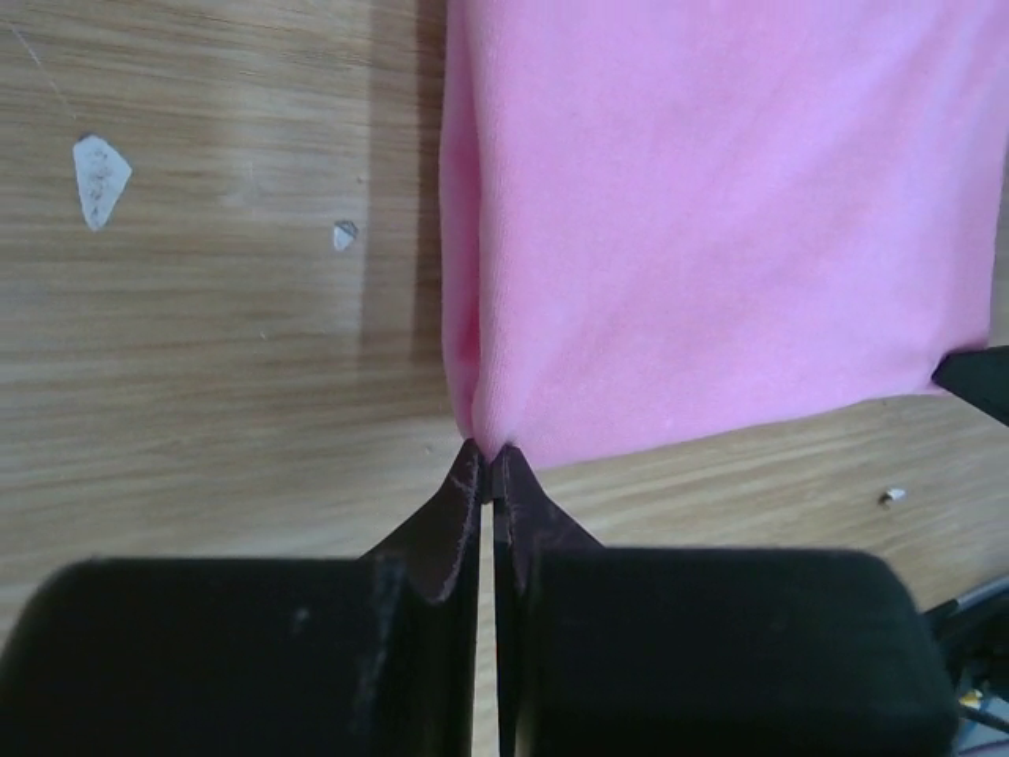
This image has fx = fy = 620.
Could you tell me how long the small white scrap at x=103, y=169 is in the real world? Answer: about 0.5 in
